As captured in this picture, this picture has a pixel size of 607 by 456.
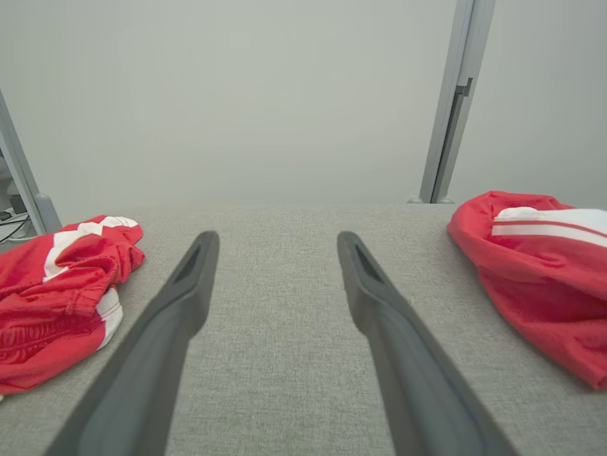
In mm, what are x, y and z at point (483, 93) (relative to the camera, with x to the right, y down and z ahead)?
(356, -266, 614)

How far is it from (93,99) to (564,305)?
822 millimetres

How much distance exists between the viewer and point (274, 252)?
0.326 metres

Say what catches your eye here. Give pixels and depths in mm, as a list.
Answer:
- red garment (579, 279): 197 mm

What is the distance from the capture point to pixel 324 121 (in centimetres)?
64.7

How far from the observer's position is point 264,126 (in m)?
0.654

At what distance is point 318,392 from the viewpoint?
0.197 metres

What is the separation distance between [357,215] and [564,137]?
0.566 meters

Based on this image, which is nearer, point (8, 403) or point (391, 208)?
point (8, 403)

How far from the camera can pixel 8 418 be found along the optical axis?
178mm

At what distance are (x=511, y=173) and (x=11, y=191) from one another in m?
1.800

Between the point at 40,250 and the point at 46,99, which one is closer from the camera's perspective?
the point at 40,250

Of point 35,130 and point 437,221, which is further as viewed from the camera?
point 35,130

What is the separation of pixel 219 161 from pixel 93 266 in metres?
0.480

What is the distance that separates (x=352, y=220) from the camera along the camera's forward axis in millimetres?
390

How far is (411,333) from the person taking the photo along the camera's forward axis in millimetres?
69

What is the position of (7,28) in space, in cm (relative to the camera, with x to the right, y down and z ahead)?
(-60.1, -40.6, 55.4)

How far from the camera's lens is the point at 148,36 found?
0.567 m
